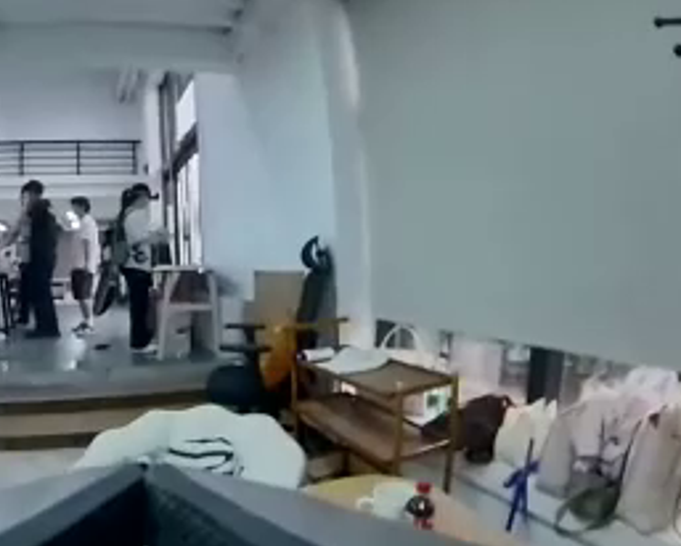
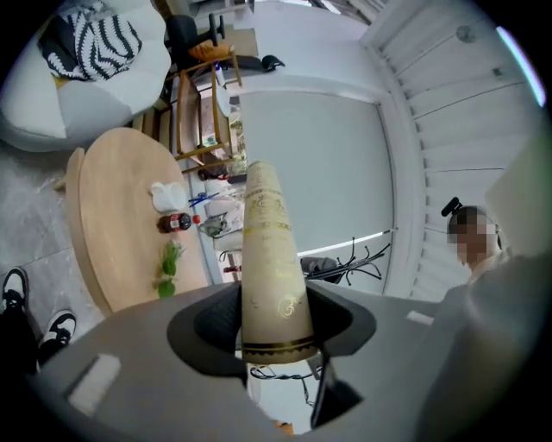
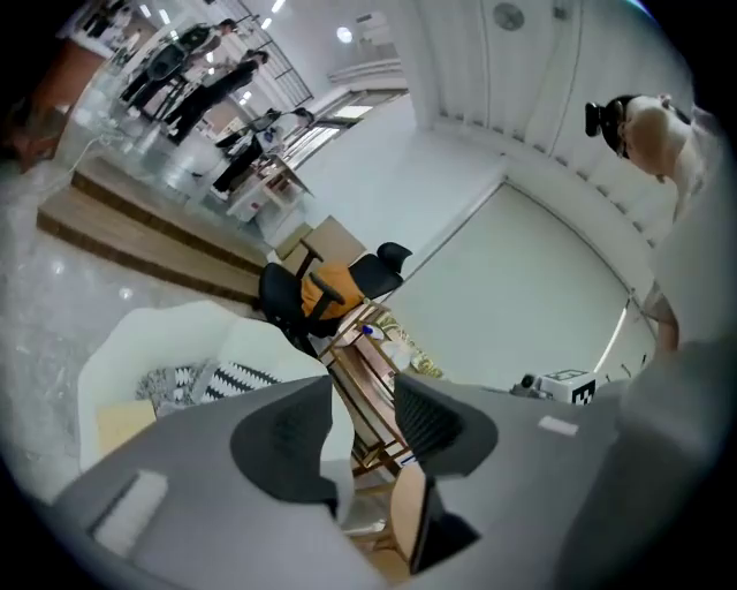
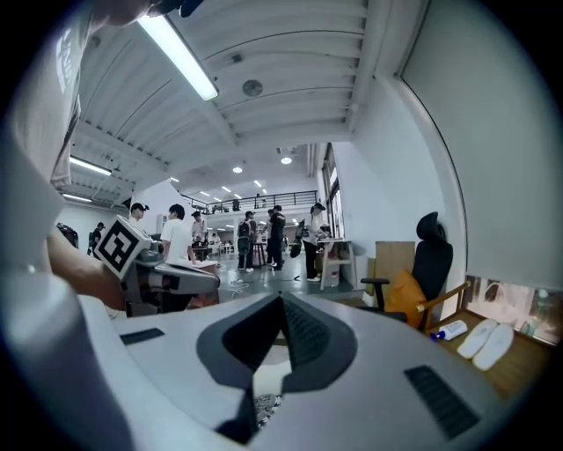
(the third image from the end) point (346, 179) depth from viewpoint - 1.24 m
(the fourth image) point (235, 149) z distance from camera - 2.06 m
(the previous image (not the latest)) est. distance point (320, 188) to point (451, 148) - 1.62 m
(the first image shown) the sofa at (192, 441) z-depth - 1.48 m
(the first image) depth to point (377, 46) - 2.04 m
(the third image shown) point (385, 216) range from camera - 1.50 m
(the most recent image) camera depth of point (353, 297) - 1.65 m
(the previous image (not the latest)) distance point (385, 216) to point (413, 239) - 0.38 m
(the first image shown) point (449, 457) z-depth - 1.35 m
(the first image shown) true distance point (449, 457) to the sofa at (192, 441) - 0.96 m
